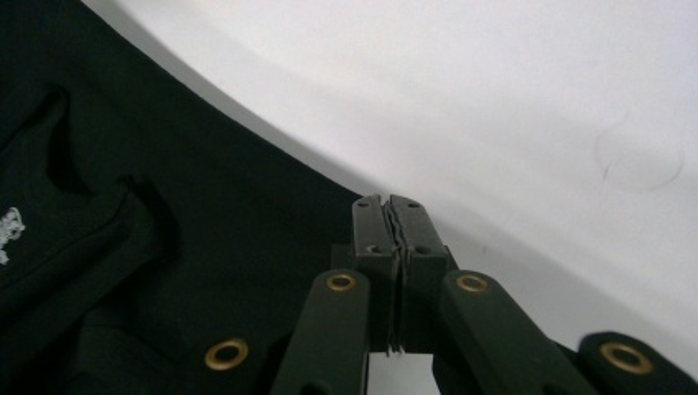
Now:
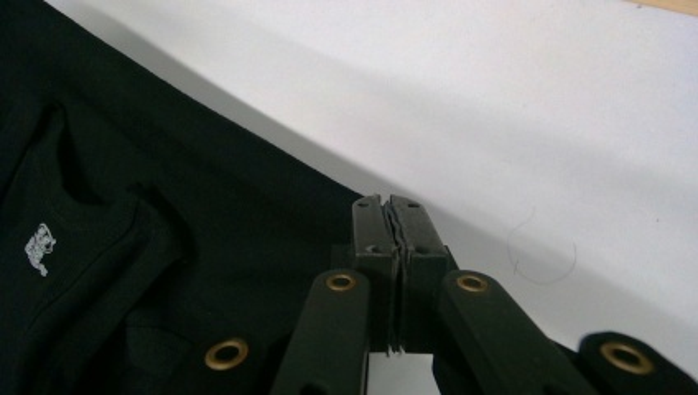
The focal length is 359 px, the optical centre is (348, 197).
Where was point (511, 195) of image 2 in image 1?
[598, 97]
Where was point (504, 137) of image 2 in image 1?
[589, 38]
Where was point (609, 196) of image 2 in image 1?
out of view
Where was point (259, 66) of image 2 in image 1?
out of view
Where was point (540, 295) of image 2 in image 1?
[638, 202]
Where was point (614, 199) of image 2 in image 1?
out of view
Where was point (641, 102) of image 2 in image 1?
out of view
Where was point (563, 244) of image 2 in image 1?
[666, 147]
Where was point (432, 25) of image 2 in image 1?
out of view
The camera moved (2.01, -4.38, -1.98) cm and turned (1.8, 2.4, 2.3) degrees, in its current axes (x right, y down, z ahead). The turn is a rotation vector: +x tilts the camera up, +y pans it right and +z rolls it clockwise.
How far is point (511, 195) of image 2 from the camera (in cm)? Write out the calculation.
Same point in image 1: (598, 97)
Lens distortion: small
With the camera's turn undone = (598, 97) rotated by (-1.8, -2.4, -2.3) degrees = (571, 102)
Parallax in y = 102 - 195 = -93 px
Pixels from centre = 102 - 197 = -95 px
Depth = (focal length × move down - pixels from centre × move ahead) / parallax = (359 × (-4.38) - (-95) × (-1.98)) / (-93) = (-1572.42 - 188.1) / (-93) = -1760.52 / (-93) = 18.9 cm
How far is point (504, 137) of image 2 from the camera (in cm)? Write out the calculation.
Same point in image 1: (589, 38)
Lens distortion: small
With the camera's turn undone = (589, 38) rotated by (-1.8, -2.4, -2.3) degrees = (559, 46)
Parallax in y = 46 - 137 = -91 px
Pixels from centre = 46 - 197 = -151 px
Depth = (focal length × move down - pixels from centre × move ahead) / parallax = (359 × (-4.38) - (-151) × (-1.98)) / (-91) = (-1572.42 - 298.98) / (-91) = -1871.4 / (-91) = 20.6 cm
